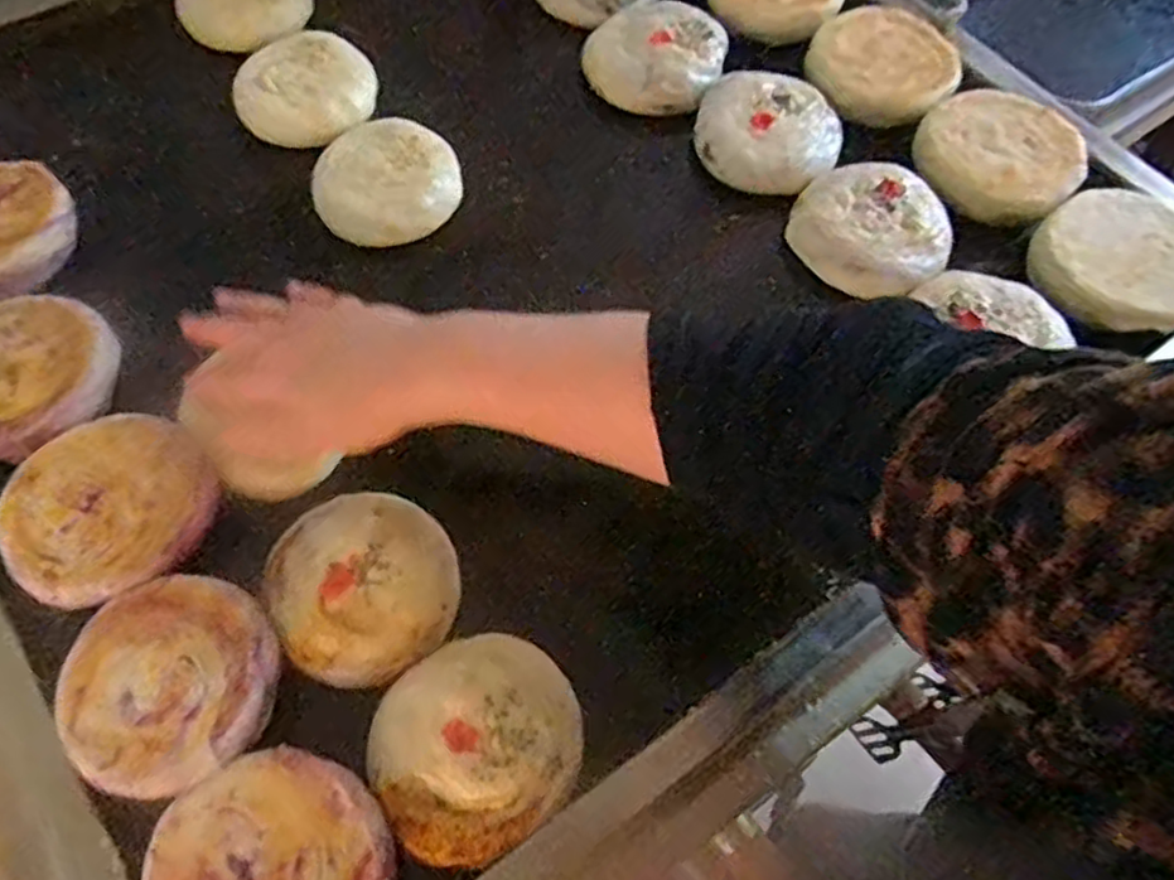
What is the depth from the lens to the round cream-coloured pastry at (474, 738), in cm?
38.6
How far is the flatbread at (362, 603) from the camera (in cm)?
41.7
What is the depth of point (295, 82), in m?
0.568
